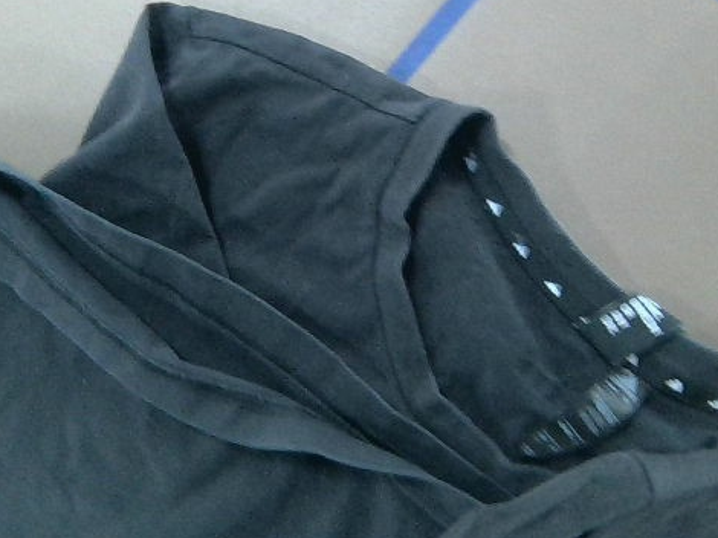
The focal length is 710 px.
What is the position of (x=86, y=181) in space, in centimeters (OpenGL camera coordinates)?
(-12.6, 4.1, -32.3)

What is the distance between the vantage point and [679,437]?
27.8 cm

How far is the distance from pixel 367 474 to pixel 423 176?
5.15 inches

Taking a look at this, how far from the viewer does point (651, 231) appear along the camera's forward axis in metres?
0.289

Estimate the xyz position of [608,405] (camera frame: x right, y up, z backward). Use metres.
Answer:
(0.099, -0.054, -0.284)

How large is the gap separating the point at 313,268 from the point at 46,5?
0.184 meters

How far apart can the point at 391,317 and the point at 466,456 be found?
0.211 ft

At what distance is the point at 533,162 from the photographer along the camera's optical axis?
0.973 ft

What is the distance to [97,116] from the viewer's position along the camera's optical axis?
322 mm

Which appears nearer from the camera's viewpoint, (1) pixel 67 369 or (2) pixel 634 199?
(2) pixel 634 199

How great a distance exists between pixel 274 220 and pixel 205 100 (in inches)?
2.41

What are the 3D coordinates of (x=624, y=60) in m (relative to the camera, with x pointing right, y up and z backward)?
(0.108, 0.085, -0.289)

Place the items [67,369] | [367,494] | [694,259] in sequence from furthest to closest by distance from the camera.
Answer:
1. [67,369]
2. [367,494]
3. [694,259]

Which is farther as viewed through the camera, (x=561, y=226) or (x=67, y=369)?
(x=67, y=369)

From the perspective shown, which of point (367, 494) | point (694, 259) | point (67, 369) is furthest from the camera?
point (67, 369)

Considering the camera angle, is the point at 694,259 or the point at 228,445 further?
the point at 228,445

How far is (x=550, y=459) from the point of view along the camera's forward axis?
28.9cm

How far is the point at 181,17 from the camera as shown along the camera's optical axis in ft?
1.000

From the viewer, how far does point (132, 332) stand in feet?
1.056

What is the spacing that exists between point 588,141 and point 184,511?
9.47 inches

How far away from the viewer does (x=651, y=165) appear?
0.288m

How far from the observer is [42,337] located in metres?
0.339

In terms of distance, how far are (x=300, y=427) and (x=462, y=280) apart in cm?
9.4
